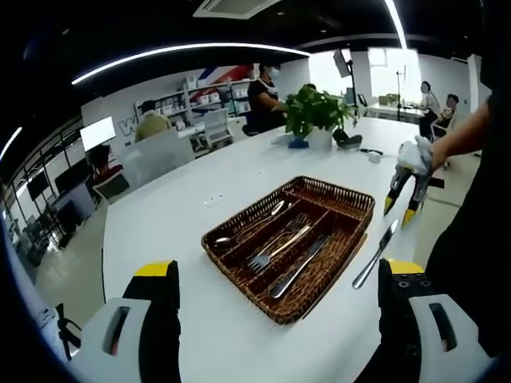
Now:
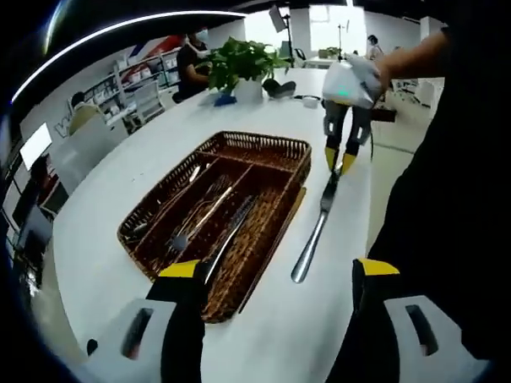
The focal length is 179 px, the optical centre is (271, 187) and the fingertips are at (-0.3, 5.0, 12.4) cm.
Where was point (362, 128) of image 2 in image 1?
[421, 190]
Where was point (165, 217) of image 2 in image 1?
[252, 238]
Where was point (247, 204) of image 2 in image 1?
[320, 239]
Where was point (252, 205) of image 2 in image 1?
[325, 242]
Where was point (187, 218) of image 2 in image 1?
[269, 242]
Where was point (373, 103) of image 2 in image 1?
[429, 172]
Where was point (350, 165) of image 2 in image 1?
[410, 218]
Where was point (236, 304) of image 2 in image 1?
[303, 311]
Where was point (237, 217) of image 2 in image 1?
[312, 248]
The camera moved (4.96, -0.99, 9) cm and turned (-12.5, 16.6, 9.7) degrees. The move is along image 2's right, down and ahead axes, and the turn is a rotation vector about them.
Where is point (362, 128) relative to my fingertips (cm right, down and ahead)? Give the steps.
Same point in image 1: (421, 190)
Lens distortion: too large to triangulate
Estimated depth ≈ 24.9 cm
Right of the camera ≈ 14.7 cm
Down from the camera ≈ -9.5 cm
From the fingertips = (right, down, depth) − fingertips = (14.7, -9.5, 24.9) − (-0.3, 5.0, 12.4) = (15.0, -14.5, 12.5) cm
Between the fingers? no
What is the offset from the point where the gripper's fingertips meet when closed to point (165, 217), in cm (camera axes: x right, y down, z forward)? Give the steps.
Same point in image 1: (252, 238)
Lens distortion: too large to triangulate
Estimated depth ≈ 26.1 cm
Right of the camera ≈ -18.0 cm
Down from the camera ≈ 5.2 cm
From the fingertips = (right, down, depth) − fingertips = (-18.0, 5.2, 26.1) − (-0.3, 5.0, 12.4) = (-17.7, 0.2, 13.7) cm
Between the fingers? no
